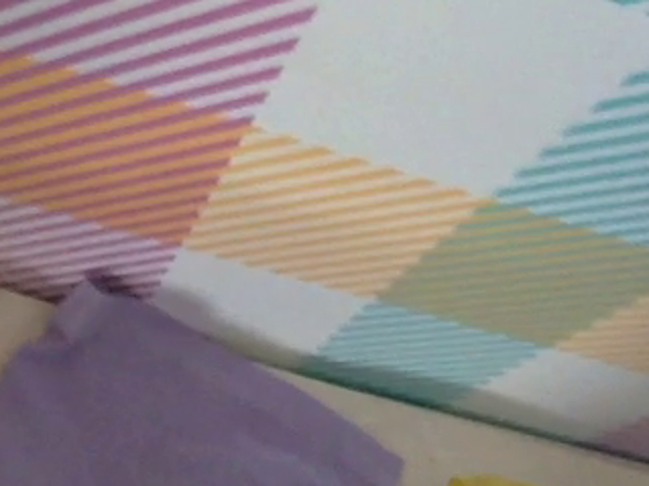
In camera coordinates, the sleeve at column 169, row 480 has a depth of 35.8 centimetres.
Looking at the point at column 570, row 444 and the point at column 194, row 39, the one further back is the point at column 570, row 444.
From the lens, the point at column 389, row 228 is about 30.4 centimetres away.
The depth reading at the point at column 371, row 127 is 25.3 centimetres.
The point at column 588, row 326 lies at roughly 35.9 centimetres from the camera.
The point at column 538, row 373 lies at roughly 40.6 centimetres from the camera.
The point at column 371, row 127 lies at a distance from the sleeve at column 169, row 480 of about 19.7 centimetres.
